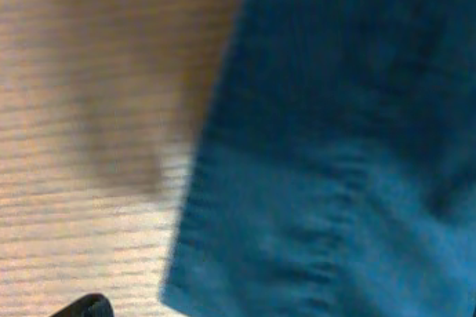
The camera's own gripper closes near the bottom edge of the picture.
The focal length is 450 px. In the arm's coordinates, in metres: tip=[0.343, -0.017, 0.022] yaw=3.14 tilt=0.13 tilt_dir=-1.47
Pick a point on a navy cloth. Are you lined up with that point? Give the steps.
Navy cloth: at (467, 142)
Where the gripper would land: (293, 242)
Offset right in the picture ~ 0.045 m
Offset up in the picture ~ 0.029 m
Picture right, in the arm's axes = (cos(yaw), sin(yaw)) = (cos(3.14), sin(3.14)) = (-1.000, 0.002)
Picture up, in the arm's axes = (-sin(yaw), cos(yaw)) = (-0.002, -1.000)
Move = offset right * picture right + offset up * picture up = 0.045 * (-1.000, 0.002) + 0.029 * (-0.002, -1.000) = (-0.045, -0.029) m
Goal = tip + move = (0.343, -0.017) + (-0.045, -0.029) = (0.298, -0.046) m
Distance to move = sqrt((-0.045)**2 + (-0.029)**2) = 0.054 m
Lined up (within 0.02 m)? 0.054 >= 0.02, so no
